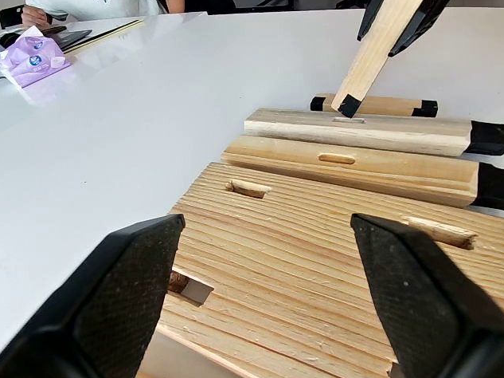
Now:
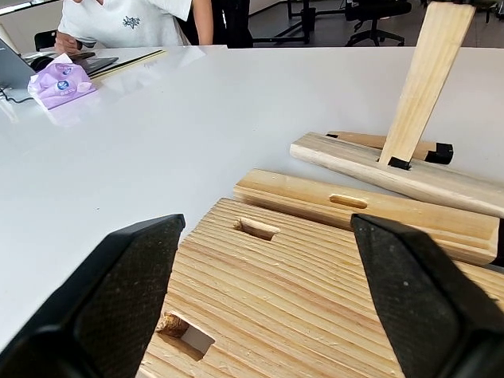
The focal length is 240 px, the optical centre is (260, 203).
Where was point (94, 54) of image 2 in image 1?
[65, 28]
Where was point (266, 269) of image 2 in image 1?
[259, 223]
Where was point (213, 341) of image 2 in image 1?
[212, 289]
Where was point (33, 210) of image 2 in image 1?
[19, 188]
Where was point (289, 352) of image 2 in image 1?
[284, 292]
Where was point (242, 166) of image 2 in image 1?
[230, 133]
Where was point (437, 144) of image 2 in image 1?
[422, 101]
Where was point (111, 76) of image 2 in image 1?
[86, 49]
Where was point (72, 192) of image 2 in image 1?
[57, 168]
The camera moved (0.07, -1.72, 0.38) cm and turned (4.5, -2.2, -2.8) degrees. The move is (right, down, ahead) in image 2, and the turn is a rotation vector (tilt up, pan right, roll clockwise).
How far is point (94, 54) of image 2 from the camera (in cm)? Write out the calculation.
In image 1: (65, 28)
Lens distortion: small
Without the rotation = (65, 28) rotated by (-4.5, 2.2, 2.8) degrees = (97, 52)
Parallax in x = 97 - 94 = 3 px, too small to triangulate
Estimated depth ≈ 92.5 cm
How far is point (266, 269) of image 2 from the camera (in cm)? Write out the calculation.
In image 1: (259, 223)
Lens distortion: small
Without the rotation = (259, 223) rotated by (-4.5, 2.2, 2.8) degrees = (267, 242)
Parallax in y = 242 - 269 = -27 px
Pixels from centre = 242 - 203 = 39 px
Depth = (focal length * move down - pixels from centre * move ahead) / parallax = (240 * (-1.72) - 39 * 0.38) / (-27) = (-412.8 - 14.82) / (-27) = -427.62 / (-27) = 15.8 cm
